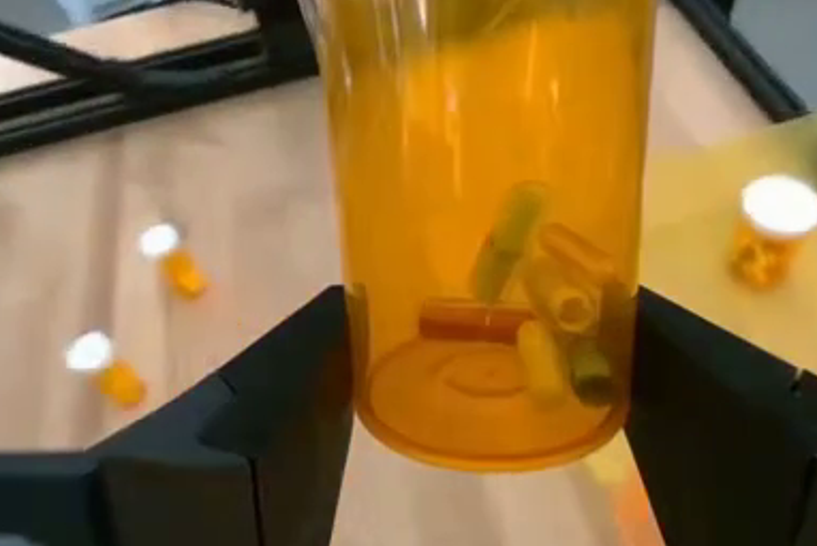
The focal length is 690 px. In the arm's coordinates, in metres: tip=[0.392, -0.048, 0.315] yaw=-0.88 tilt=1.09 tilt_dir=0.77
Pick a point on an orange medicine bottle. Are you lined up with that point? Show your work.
Orange medicine bottle: at (486, 170)
Going straight down, the gripper lands at: (478, 309)
Error right in the picture ≈ 0.003 m
Error up in the picture ≈ -0.005 m, ignoring height (the point only appears above the landing spot because of the viewpoint)
Picture right, in the arm's axes = (cos(yaw), sin(yaw)) = (cos(-0.88), sin(-0.88)) = (0.637, -0.771)
Picture up, in the arm's axes = (-sin(yaw), cos(yaw)) = (0.771, 0.637)
Move = error right × picture right + error up × picture up = 0.003 × (0.637, -0.771) + (-0.005) × (0.771, 0.637) = (-0.002, -0.005) m
Goal = tip + move = (0.392, -0.048) + (-0.002, -0.005) = (0.390, -0.053) m
Length of the move = √((-0.002)² + (-0.005)²) = 0.005 m
Lined up (within 0.02 m)? 0.005 < 0.02, so yes
